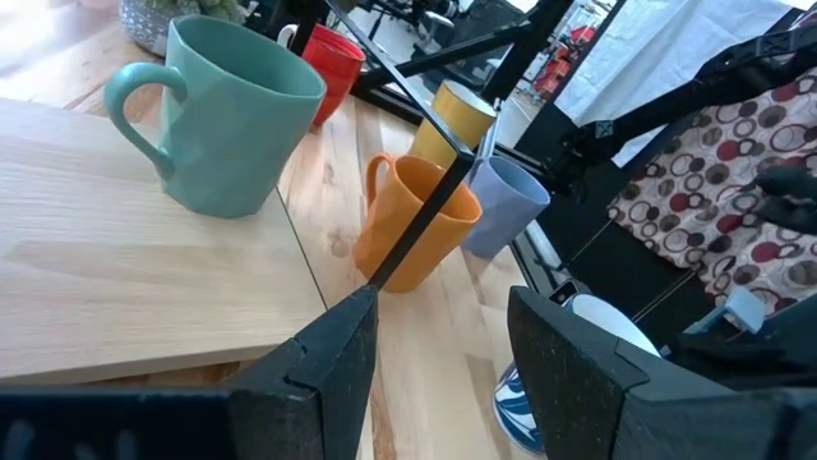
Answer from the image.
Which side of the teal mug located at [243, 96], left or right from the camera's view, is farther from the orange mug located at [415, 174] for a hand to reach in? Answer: Left
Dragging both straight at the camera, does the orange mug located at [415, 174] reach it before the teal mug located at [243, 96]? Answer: No
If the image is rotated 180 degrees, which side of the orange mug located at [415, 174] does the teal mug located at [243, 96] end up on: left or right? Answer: Right
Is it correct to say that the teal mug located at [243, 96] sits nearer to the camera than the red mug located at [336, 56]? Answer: Yes
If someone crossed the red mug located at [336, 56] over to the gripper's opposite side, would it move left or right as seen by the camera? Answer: Right
